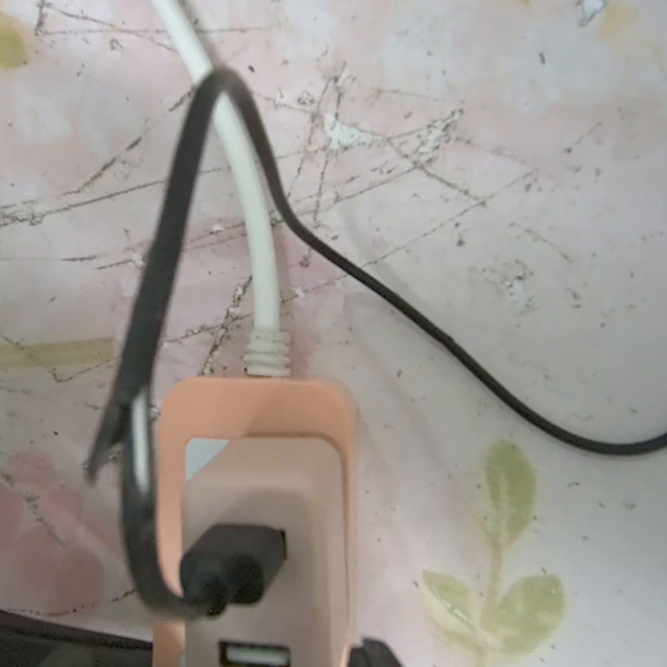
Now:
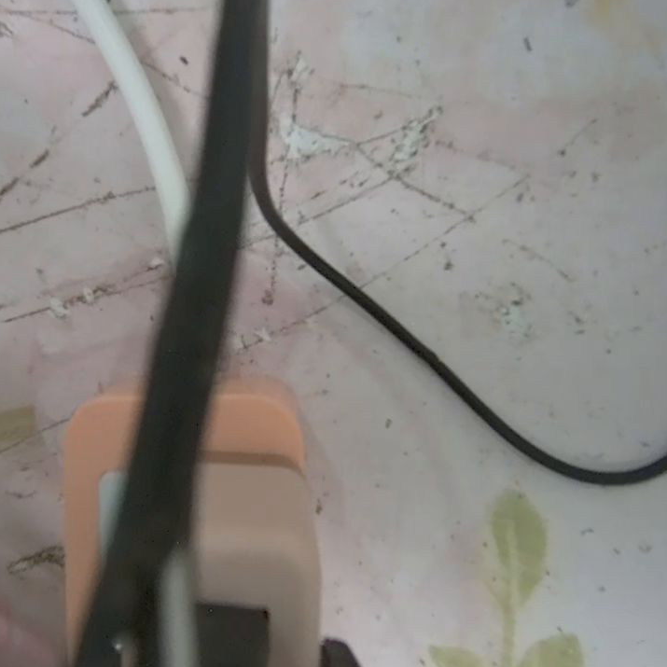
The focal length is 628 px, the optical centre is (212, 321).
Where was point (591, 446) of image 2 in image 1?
[582, 408]
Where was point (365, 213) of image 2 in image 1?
[391, 195]
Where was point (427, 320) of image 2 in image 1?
[439, 288]
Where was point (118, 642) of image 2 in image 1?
moved
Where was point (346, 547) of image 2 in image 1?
[356, 476]
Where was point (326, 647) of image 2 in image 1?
on the gripper
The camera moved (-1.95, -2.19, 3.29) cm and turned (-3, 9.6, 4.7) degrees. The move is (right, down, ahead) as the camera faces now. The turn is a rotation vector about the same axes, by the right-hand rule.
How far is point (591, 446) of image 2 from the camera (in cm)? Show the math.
In image 1: (582, 408)
Lens distortion: small, but non-square pixels can throw off triangulation
Depth: about 14.7 cm
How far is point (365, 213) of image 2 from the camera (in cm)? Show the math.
In image 1: (391, 195)
Lens distortion: small, but non-square pixels can throw off triangulation
Depth: about 15.1 cm
